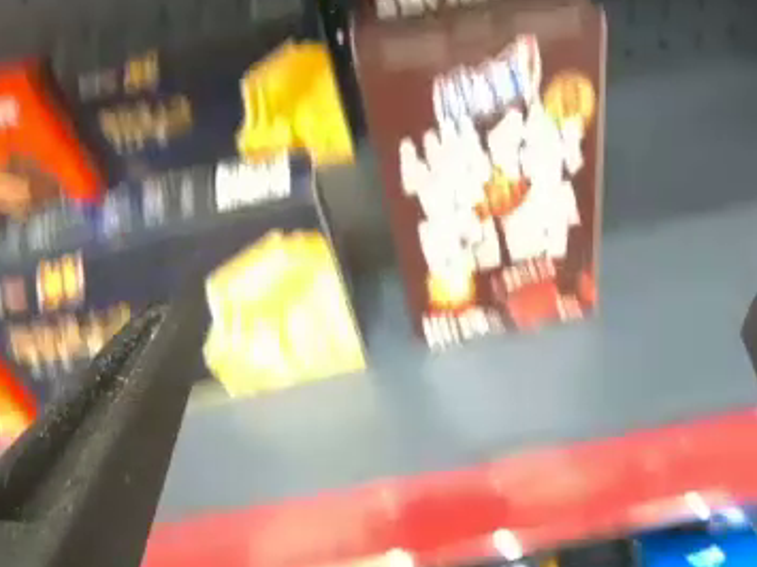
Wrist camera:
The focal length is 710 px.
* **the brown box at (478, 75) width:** 9 cm.
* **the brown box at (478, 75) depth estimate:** 25 cm.
